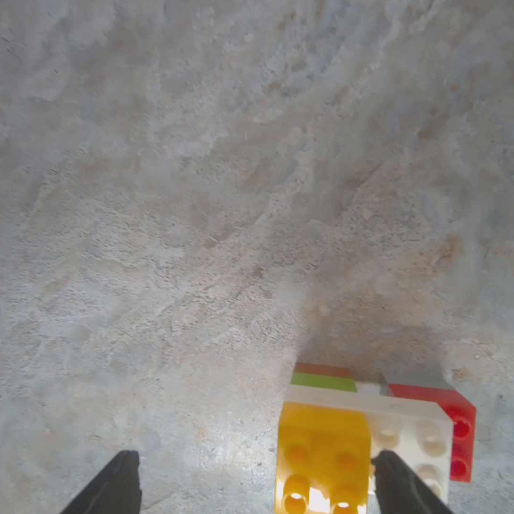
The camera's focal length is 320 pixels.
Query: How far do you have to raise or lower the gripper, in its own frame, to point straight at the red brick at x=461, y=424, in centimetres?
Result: down 2.4
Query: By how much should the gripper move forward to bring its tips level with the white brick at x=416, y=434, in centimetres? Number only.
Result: 2.3
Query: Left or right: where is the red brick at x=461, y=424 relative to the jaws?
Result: right
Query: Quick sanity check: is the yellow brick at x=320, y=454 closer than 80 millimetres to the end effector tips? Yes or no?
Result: yes
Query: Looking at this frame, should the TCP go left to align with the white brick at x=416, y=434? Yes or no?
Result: no
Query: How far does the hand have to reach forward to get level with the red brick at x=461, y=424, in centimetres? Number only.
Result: 3.5
